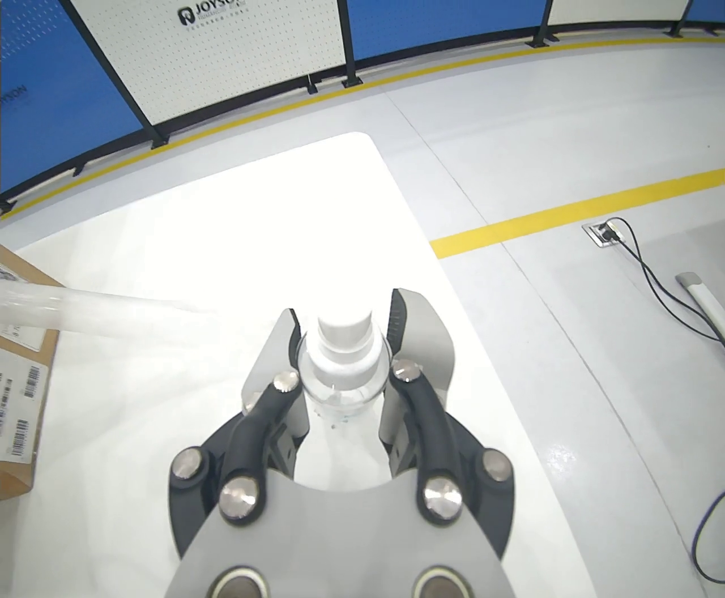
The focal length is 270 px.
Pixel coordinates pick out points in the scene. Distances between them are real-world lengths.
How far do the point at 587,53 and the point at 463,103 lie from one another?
4.042 ft

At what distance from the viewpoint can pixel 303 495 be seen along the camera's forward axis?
0.060m

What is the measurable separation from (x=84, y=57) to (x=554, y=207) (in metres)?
2.624

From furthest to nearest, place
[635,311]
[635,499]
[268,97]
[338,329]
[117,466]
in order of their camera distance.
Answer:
[268,97] > [635,311] > [635,499] > [117,466] > [338,329]

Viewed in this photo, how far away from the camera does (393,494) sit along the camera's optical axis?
6.1 centimetres

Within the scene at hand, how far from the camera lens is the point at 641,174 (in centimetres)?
110.2

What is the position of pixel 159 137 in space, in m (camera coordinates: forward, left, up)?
(1.809, 1.357, 1.167)

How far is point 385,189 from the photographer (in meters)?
0.318

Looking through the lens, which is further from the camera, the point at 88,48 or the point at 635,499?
the point at 88,48

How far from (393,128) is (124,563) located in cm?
184.2

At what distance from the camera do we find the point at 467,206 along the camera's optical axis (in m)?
1.144

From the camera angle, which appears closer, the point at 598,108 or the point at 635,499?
the point at 635,499

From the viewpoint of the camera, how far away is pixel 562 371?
760 millimetres

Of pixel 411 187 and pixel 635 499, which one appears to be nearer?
pixel 635 499

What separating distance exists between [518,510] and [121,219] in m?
0.544

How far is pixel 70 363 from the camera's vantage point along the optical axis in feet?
0.901

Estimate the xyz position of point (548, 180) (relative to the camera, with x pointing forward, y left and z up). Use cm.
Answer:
(115.7, -86.7, 55.0)

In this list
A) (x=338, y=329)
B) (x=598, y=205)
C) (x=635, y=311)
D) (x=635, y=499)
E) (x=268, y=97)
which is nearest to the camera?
(x=338, y=329)

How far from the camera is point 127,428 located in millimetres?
233

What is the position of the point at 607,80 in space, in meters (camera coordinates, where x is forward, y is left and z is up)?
(1.535, -1.645, 1.460)

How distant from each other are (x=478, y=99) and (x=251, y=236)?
1940 millimetres

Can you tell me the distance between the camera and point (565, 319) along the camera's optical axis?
0.834 m

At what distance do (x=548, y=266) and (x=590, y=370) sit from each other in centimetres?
37.2
